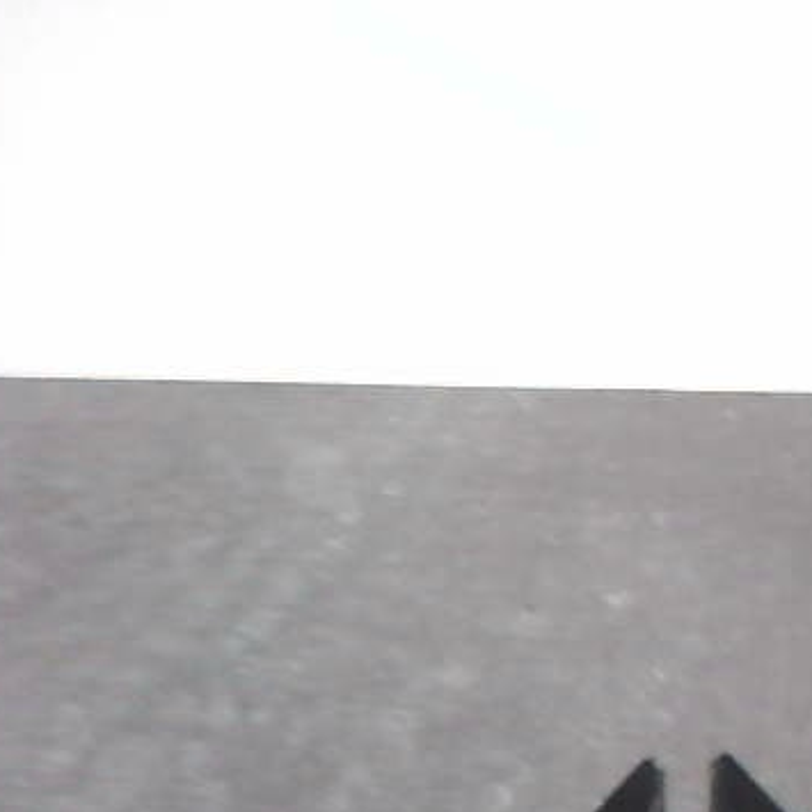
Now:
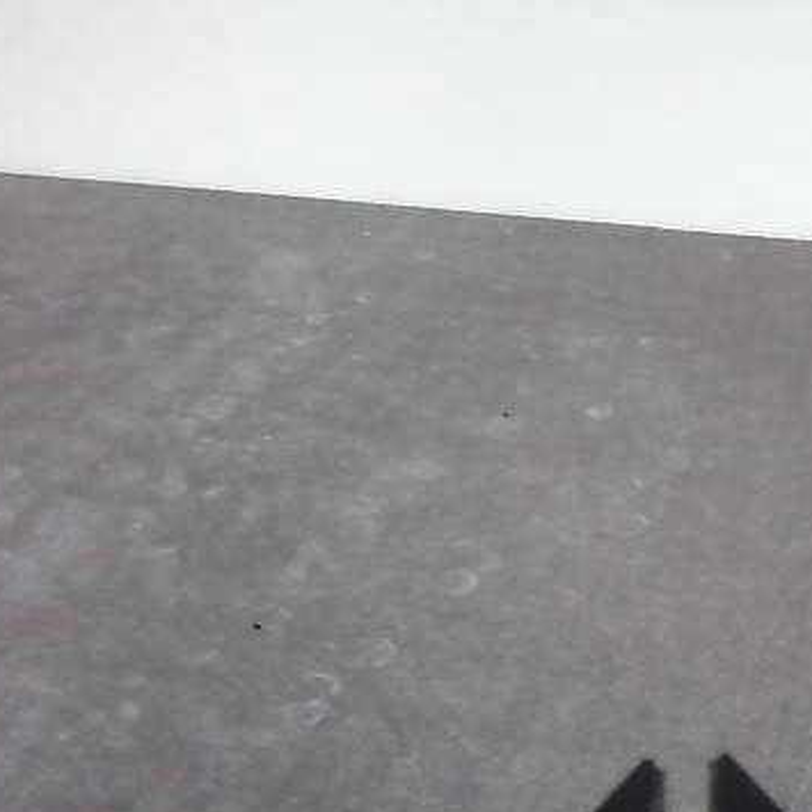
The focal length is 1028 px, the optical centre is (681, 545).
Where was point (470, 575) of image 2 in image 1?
[504, 789]
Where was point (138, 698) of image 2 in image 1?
out of view
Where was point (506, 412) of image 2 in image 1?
[531, 606]
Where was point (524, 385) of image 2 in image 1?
[547, 574]
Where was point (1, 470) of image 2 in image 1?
[63, 706]
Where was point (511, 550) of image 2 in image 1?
[542, 759]
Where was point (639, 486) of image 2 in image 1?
[660, 678]
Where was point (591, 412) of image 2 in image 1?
[611, 600]
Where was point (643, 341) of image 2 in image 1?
[657, 517]
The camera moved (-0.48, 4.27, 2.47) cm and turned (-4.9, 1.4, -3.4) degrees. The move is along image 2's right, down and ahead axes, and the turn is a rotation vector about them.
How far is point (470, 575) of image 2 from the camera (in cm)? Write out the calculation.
Same point in image 1: (504, 789)
Lens distortion: small
Corrected for the turn = (504, 789) rotated by (4.9, -1.4, 3.4) degrees = (470, 687)
Shift in y = 687 - 575 = 112 px
Pixels from centre = 687 - 545 = 142 px
Depth = (focal length * move down - pixels from centre * move ahead) / shift = (1028 * 4.27 - 142 * 2.47) / 112 = (4389.56 - 350.74) / 112 = 4038.82 / 112 = 36.1 cm
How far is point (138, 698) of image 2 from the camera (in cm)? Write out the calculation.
Same point in image 1: out of view, so can't triangulate
Estimated depth ~ 29.5 cm
